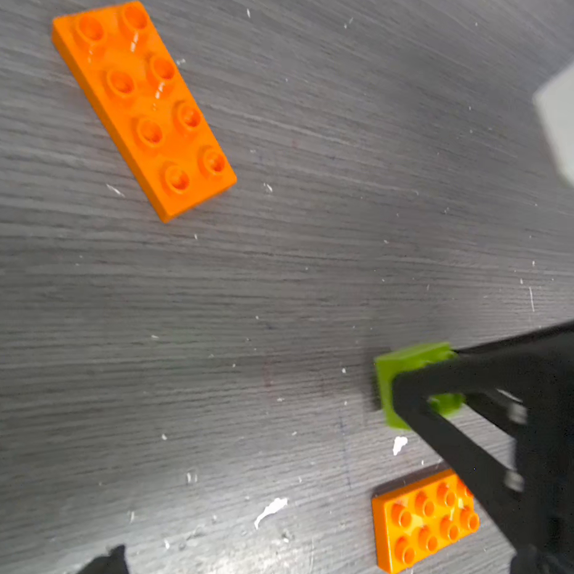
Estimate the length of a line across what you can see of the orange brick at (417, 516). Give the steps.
True size: about 3.6 cm
Opposite edges: (402, 486), (436, 552)
Size in pixels = sqrt((436 - 402)^2 + (552 - 486)^2) = 74 px
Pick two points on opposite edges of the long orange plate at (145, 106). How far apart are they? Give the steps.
True size: about 3.3 cm
Opposite edges: (103, 125), (184, 80)
Size in pixels = sqrt((184 - 103)^2 + (125 - 80)^2) = 93 px
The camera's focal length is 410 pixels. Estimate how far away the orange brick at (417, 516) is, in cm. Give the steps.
Distance from the camera = focal length * true size / size in pixels = 410 * 3.6 / 74 = 19.9 cm
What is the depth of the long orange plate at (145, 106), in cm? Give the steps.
Distance from the camera = focal length * true size / size in pixels = 410 * 3.3 / 93 = 14.5 cm
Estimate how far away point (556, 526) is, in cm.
10.8
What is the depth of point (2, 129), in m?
0.127
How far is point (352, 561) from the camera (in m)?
0.191
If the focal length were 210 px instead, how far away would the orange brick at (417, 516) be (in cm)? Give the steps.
Distance from the camera = focal length * true size / size in pixels = 210 * 3.6 / 74 = 10.2 cm
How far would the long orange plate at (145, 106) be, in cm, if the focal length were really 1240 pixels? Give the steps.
Distance from the camera = focal length * true size / size in pixels = 1240 * 3.3 / 93 = 44.0 cm
